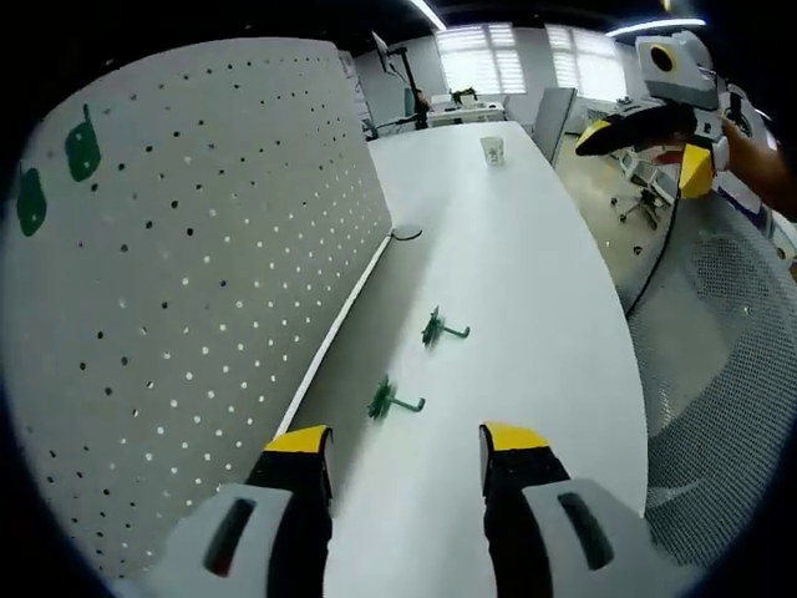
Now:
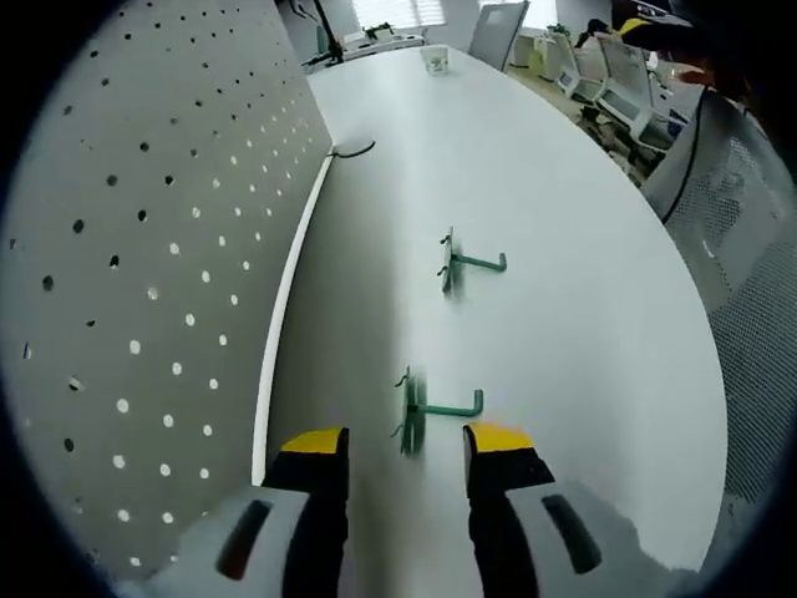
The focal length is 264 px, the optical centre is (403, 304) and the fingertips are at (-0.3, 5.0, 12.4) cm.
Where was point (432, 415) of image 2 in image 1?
[394, 404]
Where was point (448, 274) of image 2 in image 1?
[429, 333]
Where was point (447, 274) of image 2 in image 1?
[427, 333]
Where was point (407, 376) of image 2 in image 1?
[386, 380]
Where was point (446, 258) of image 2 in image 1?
[430, 323]
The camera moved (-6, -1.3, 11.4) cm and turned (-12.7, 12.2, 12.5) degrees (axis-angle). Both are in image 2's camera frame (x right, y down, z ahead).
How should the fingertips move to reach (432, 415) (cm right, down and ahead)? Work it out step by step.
In image 1: (394, 404)
Lens distortion: small
Without the rotation = (394, 404) rotated by (12.7, -12.2, -12.5) degrees = (354, 349)
Disparity in x = 354 - 432 = -78 px
Pixels from centre = 354 - 403 = -49 px
Depth = (focal length × move right - pixels from centre × move ahead) / disparity = (264 × (-6) - (-49) × 11.4) / (-78) = (-1584 - (-558.6)) / (-78) = -1025.4 / (-78) = 13.1 cm
Right of the camera ≈ 1.6 cm
Down from the camera ≈ 5.9 cm
Offset = (right, down, depth) - fingertips = (1.6, 5.9, 13.1) - (-0.3, 5.0, 12.4) = (1.9, 0.9, 0.7) cm
Is that point where the fingertips would close? maybe
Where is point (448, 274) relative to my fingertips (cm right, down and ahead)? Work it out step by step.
In image 1: (429, 333)
Lens distortion: small
Without the rotation = (429, 333) rotated by (12.7, -12.2, -12.5) degrees = (372, 274)
Disparity in x = 372 - 448 = -76 px
Pixels from centre = 372 - 403 = -31 px
Depth = (focal length × move right - pixels from centre × move ahead) / disparity = (264 × (-6) - (-31) × 11.4) / (-76) = (-1584 - (-353.4)) / (-76) = -1230.6 / (-76) = 16.2 cm
Right of the camera = (x - centre x) × depth / focal length = (448 - 403) × 16.2 / 264 = 2.8 cm
Down from the camera = (y - centre y) × depth / focal length = (274 - 304) × 16.2 / 264 = -1.8 cm
Offset = (right, down, depth) - fingertips = (2.8, -1.8, 16.2) - (-0.3, 5.0, 12.4) = (3.1, -6.8, 3.8) cm
Is that point where the fingertips would close? no
